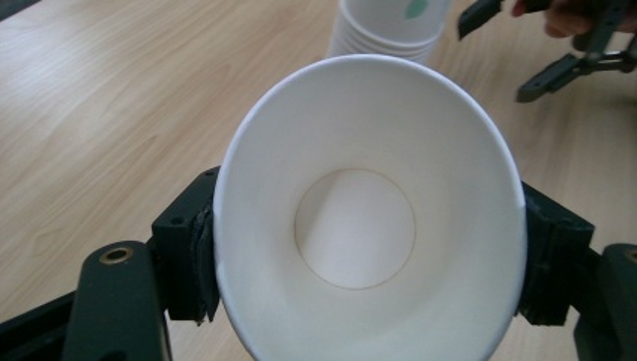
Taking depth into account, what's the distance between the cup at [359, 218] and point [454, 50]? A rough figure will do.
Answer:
About 13 inches.
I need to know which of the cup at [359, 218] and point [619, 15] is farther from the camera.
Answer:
Point [619, 15].
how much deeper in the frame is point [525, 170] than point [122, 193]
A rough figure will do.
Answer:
About 3 inches.
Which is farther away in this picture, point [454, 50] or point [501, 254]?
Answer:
Point [454, 50].
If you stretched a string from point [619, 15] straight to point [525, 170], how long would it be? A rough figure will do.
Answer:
About 5 inches.
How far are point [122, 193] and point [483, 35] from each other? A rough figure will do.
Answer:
About 17 inches.
